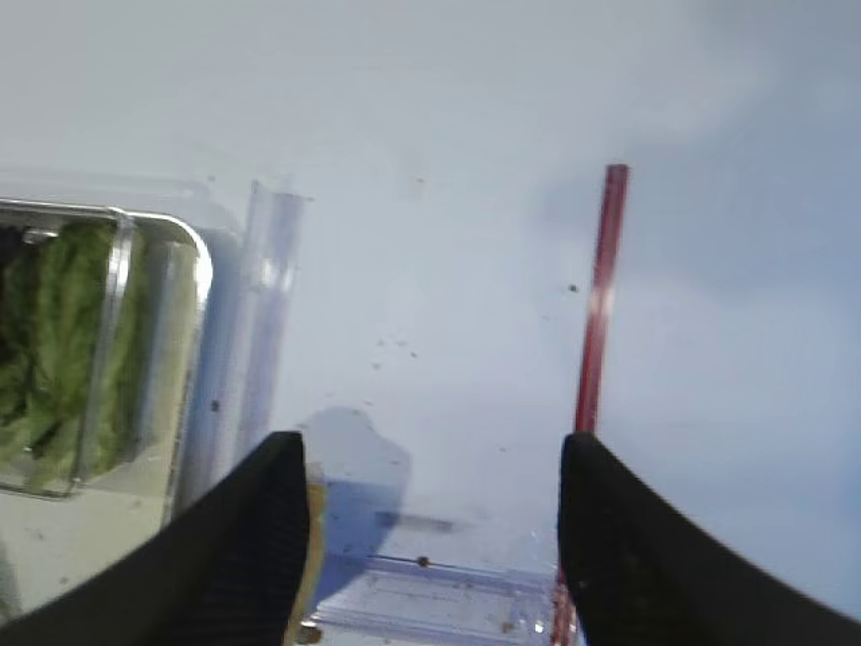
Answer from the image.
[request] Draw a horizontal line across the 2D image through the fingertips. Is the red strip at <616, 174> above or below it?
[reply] The red strip at <616, 174> appears above the fingertips in the 2D image.
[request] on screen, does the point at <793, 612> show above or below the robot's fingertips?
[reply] The point at <793, 612> appears below the robot's fingertips in the picture.
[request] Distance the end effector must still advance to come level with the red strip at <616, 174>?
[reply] Along where the gripper points, the separation between its tips and the red strip at <616, 174> is 231 mm.
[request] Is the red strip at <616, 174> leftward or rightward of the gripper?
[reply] With the gripper as reference, the red strip at <616, 174> sits to the right.
